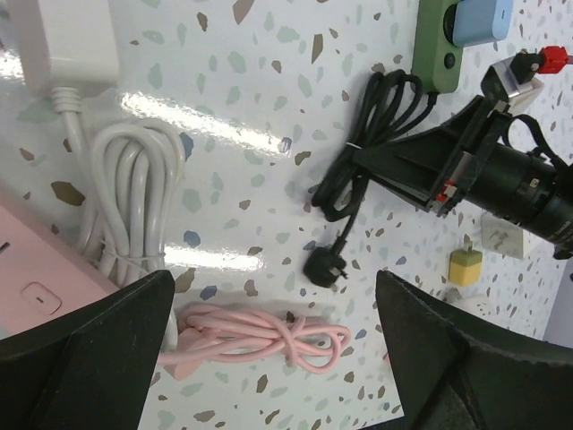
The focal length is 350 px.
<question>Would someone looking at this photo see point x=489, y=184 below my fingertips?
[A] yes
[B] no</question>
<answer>B</answer>
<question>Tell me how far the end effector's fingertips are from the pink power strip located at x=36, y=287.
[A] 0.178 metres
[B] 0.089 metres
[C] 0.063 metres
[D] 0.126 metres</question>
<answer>D</answer>
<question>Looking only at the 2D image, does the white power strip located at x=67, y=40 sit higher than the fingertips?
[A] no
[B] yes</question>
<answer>B</answer>
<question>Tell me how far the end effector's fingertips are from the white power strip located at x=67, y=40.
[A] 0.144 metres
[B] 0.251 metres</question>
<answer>A</answer>
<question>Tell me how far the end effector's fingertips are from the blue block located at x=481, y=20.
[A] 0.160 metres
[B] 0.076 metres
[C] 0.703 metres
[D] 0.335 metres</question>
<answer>D</answer>
